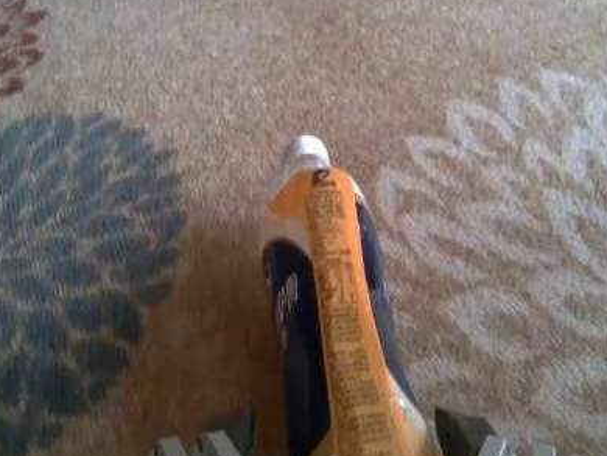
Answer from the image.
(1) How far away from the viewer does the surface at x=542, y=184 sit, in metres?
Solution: 0.33 metres
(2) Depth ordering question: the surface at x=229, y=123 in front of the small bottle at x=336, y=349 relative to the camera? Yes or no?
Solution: no
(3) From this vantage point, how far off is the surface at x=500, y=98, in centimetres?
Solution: 38 centimetres
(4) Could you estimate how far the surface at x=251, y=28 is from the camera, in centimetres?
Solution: 47 centimetres
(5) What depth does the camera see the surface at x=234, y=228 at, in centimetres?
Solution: 33 centimetres
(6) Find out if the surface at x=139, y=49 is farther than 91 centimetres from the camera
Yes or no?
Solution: no
